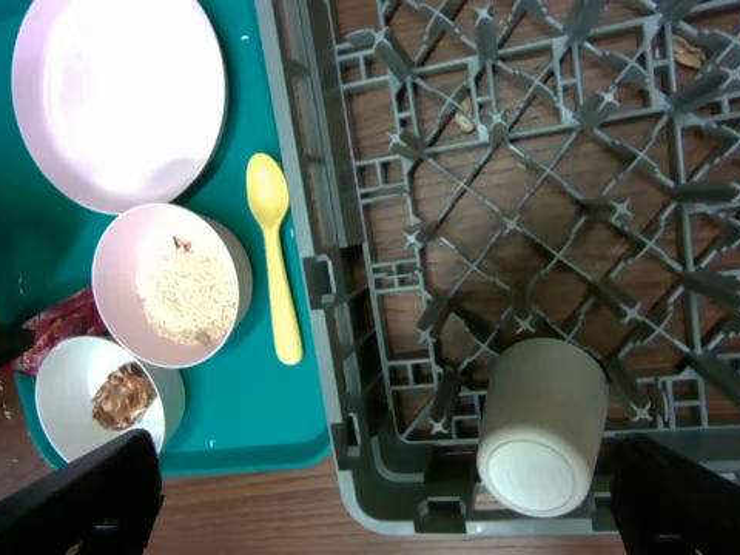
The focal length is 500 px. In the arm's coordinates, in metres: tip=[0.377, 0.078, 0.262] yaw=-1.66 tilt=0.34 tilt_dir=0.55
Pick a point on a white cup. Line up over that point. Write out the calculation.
White cup: pixel (548, 387)
Spot straight below the gripper: (463, 267)
Offset right in the picture ~ 0.052 m
Offset up in the picture ~ -0.055 m
Picture right, in the arm's axes = (cos(yaw), sin(yaw)) = (cos(-1.66), sin(-1.66)) = (-0.089, -0.996)
Picture up, in the arm's axes = (-sin(yaw), cos(yaw)) = (0.996, -0.089)
Move = offset right * picture right + offset up * picture up = 0.052 * (-0.089, -0.996) + (-0.055) * (0.996, -0.089) = (-0.059, -0.047) m
Target = tip + move = (0.377, 0.078) + (-0.059, -0.047) = (0.318, 0.031) m
Distance to move = sqrt((-0.059)**2 + (-0.047)**2) = 0.075 m
Lined up before moving (within 0.02 m)? 0.075 >= 0.02, so no
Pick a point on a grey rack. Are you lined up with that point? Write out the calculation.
Grey rack: pixel (517, 148)
Spot straight below the gripper: (463, 267)
Offset right in the picture ~ 0.033 m
Offset up in the picture ~ 0.079 m
Picture right, in the arm's axes = (cos(yaw), sin(yaw)) = (cos(-1.66), sin(-1.66)) = (-0.089, -0.996)
Picture up, in the arm's axes = (-sin(yaw), cos(yaw)) = (0.996, -0.089)
Move = offset right * picture right + offset up * picture up = 0.033 * (-0.089, -0.996) + 0.079 * (0.996, -0.089) = (0.076, -0.040) m
Target = tip + move = (0.377, 0.078) + (0.076, -0.040) = (0.453, 0.038) m
Distance to move = sqrt(0.076**2 + (-0.040)**2) = 0.086 m
Lined up (within 0.02 m)? 0.086 >= 0.02, so no
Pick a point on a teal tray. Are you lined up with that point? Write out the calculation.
Teal tray: pixel (253, 429)
Spot straight below the gripper: (463, 267)
Offset right in the picture ~ -0.168 m
Offset up in the picture ~ -0.142 m
Picture right, in the arm's axes = (cos(yaw), sin(yaw)) = (cos(-1.66), sin(-1.66)) = (-0.089, -0.996)
Picture up, in the arm's axes = (-sin(yaw), cos(yaw)) = (0.996, -0.089)
Move = offset right * picture right + offset up * picture up = -0.168 * (-0.089, -0.996) + (-0.142) * (0.996, -0.089) = (-0.126, 0.180) m
Target = tip + move = (0.377, 0.078) + (-0.126, 0.180) = (0.251, 0.258) m
Distance to move = sqrt((-0.126)**2 + 0.180**2) = 0.220 m
Lined up (within 0.02 m)? 0.220 >= 0.02, so no
